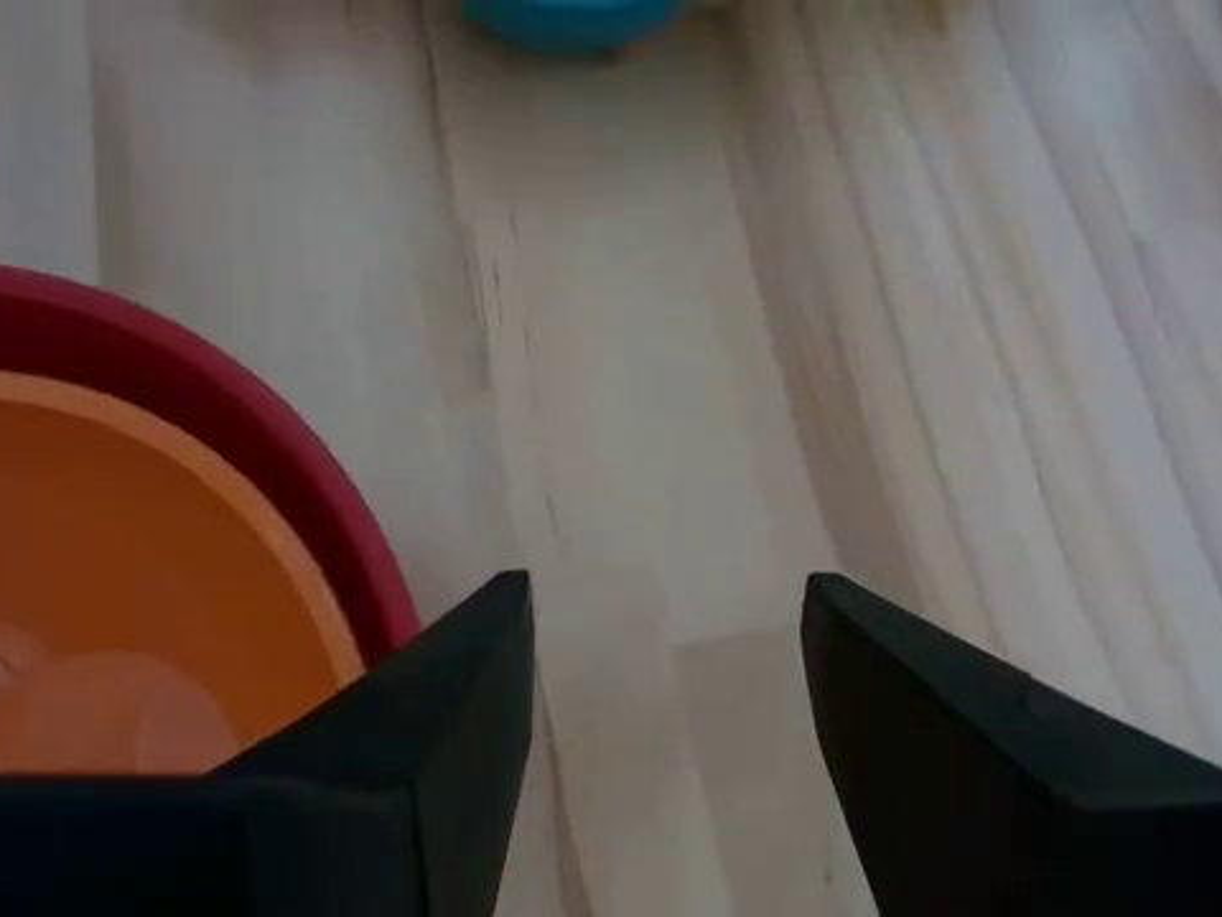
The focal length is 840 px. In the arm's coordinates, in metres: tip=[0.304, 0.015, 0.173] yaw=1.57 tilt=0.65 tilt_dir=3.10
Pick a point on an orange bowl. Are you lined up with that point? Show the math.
Orange bowl: at (54, 607)
Where the gripper would land, going straight down: (600, 672)
Gap right in the image ≈ -0.154 m
Gap up in the image ≈ 0.014 m
Image right, in the arm's axes = (cos(yaw), sin(yaw)) = (cos(1.57), sin(1.57)) = (0.001, 1.000)
Image up, in the arm's axes = (-sin(yaw), cos(yaw)) = (-1.000, 0.001)
Move = gap right × image right + gap up × image up = -0.154 × (0.001, 1.000) + 0.014 × (-1.000, 0.001) = (-0.014, -0.154) m
Goal = tip + move = (0.304, 0.015) + (-0.014, -0.154) = (0.290, -0.139) m
Length of the move = √((-0.014)² + (-0.154)²) = 0.155 m
Lined up (within 0.02 m)? 0.155 ≥ 0.02, so no
